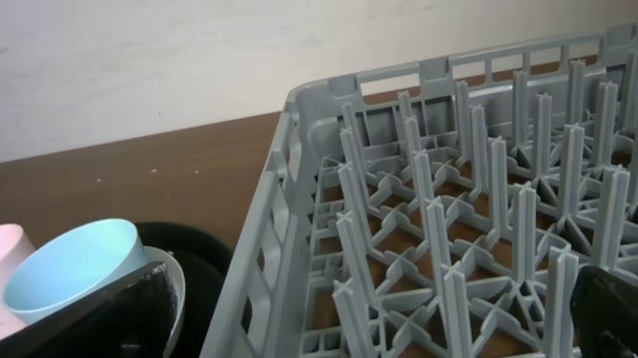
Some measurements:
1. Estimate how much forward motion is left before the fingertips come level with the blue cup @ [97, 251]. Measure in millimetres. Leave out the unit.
153
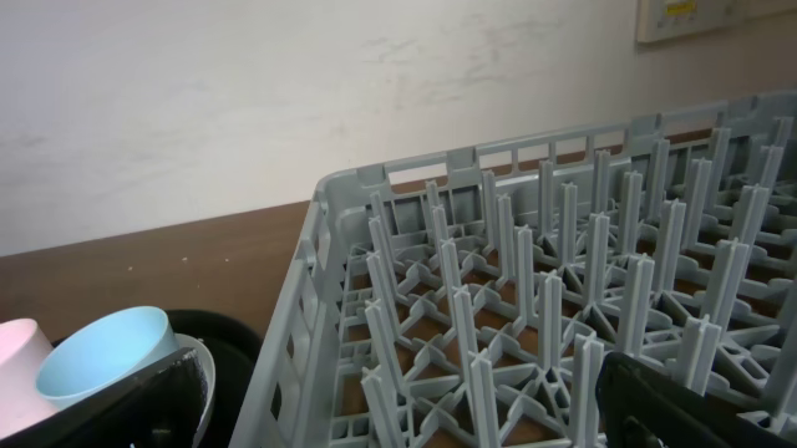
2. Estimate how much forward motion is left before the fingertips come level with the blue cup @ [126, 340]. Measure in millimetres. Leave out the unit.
152
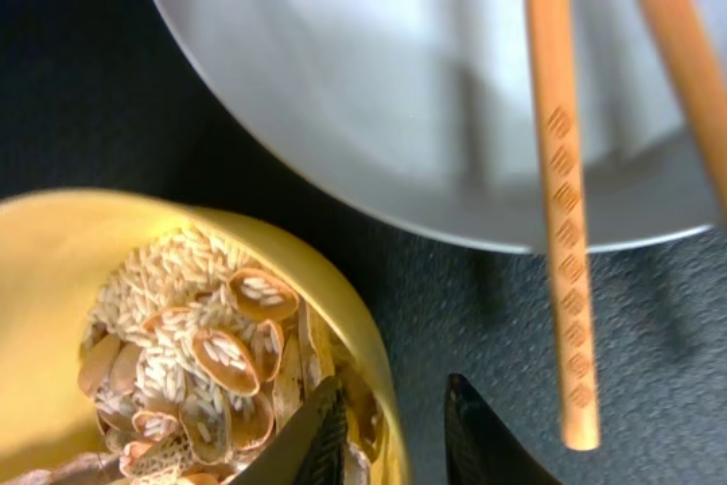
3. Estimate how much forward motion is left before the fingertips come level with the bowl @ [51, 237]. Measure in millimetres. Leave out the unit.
18
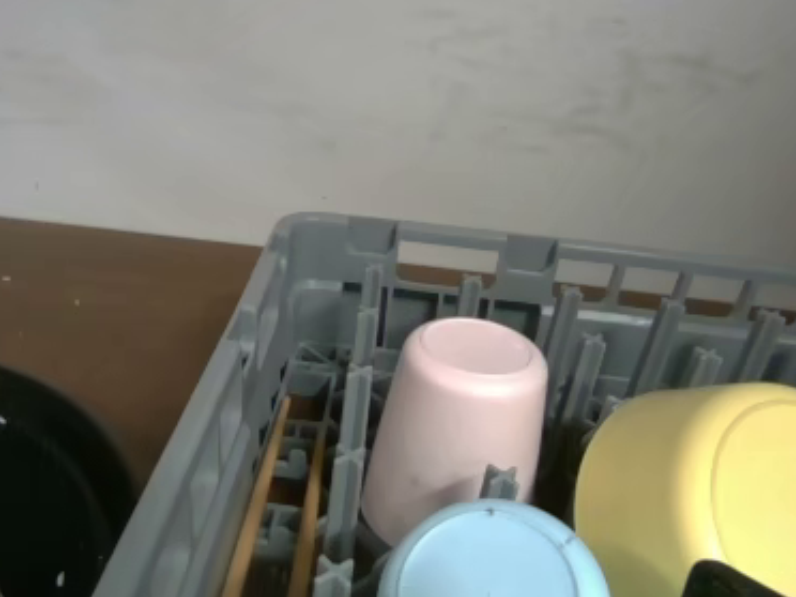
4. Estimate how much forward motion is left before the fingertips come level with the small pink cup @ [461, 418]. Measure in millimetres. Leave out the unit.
151
